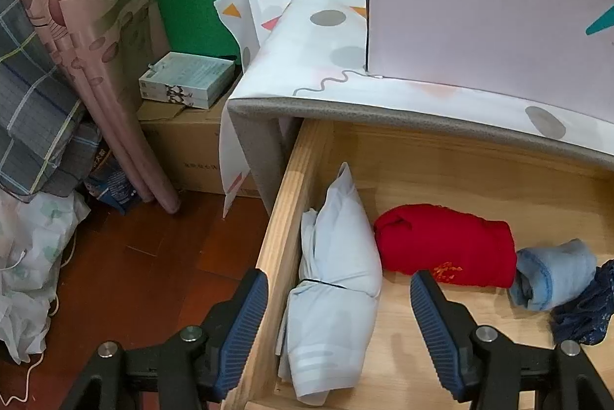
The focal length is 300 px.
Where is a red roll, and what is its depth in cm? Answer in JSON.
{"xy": [446, 247], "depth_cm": 21.1}
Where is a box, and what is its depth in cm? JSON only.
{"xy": [491, 10], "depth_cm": 13.1}
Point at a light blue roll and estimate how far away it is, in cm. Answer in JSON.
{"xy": [555, 276], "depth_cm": 19.3}
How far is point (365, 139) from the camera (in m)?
0.335
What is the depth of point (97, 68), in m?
0.297
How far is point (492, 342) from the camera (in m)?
0.067
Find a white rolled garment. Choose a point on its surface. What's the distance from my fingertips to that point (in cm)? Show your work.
Where the fingertips would meet: pixel (337, 270), depth ≈ 13.1 cm
White rolled garment: pixel (343, 236), depth ≈ 22.2 cm
Forward = object depth − fingertip depth = 22.2 − 13.1 = 9.1 cm
Right of the fingertips ≈ 0.5 cm
Down from the fingertips ≈ -0.2 cm
Distance = √(forward² + right² + down²) = √(9.1² + 0.5² + (-0.2)²) = 9.1 cm
